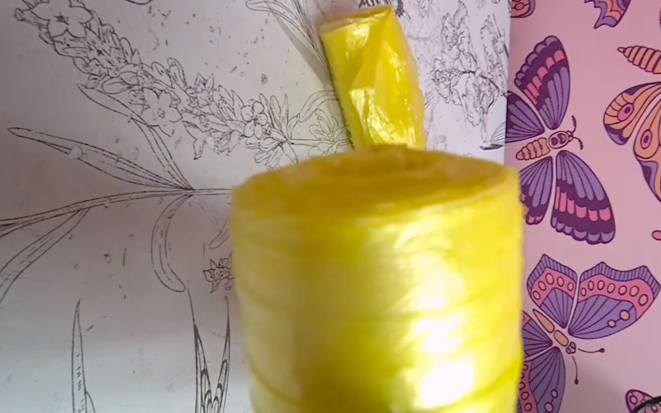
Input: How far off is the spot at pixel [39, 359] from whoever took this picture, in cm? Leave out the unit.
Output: 20.4
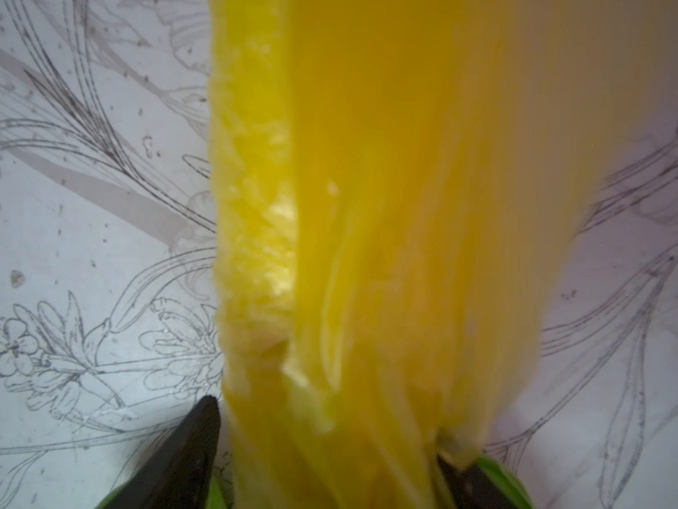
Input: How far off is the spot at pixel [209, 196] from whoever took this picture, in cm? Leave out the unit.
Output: 9.4
